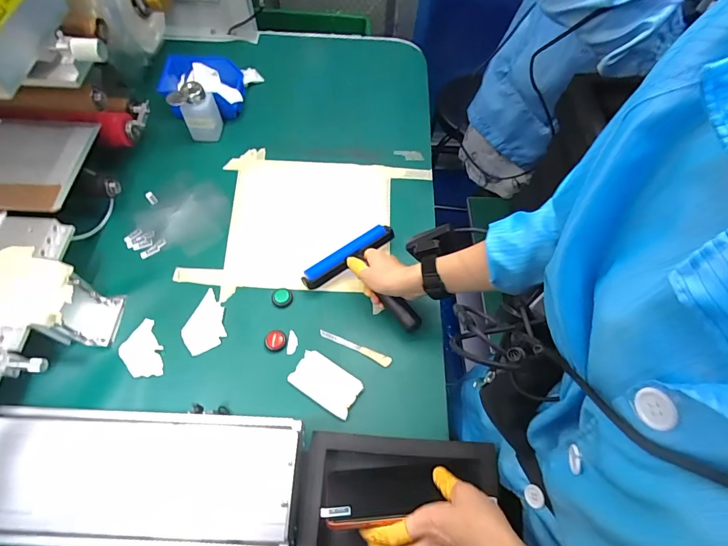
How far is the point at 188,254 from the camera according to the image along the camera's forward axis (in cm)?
64.4

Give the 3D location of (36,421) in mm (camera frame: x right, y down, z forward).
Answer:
(-364, 165, 443)

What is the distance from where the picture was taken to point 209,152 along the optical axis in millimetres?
747

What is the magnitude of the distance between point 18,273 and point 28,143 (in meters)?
0.20

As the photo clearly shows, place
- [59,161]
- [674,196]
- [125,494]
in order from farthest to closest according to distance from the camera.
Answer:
[59,161] > [125,494] > [674,196]

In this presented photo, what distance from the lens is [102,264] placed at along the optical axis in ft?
2.01

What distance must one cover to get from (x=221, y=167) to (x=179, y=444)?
1.590ft

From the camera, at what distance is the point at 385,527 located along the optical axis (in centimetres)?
39.7

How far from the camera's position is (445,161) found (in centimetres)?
156.8

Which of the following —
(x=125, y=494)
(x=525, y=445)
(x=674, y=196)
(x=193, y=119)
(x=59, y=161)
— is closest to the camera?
(x=674, y=196)

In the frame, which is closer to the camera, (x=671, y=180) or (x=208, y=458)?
(x=671, y=180)

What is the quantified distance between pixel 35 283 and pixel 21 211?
10.3 cm

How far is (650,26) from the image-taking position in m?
0.42

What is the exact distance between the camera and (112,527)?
1.350 feet

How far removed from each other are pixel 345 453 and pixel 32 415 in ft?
1.18

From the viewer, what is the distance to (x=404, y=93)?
2.903 ft

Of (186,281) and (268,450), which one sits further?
(186,281)

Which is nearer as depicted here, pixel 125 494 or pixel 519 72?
pixel 125 494

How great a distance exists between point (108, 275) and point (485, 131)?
2.396 ft

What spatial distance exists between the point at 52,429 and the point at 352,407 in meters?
0.34

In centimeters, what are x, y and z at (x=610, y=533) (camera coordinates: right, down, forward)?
(13.7, 14.5, 22.1)

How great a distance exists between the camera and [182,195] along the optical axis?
69.6 cm

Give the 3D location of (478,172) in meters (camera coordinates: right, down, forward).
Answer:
(0.267, -0.234, 0.932)
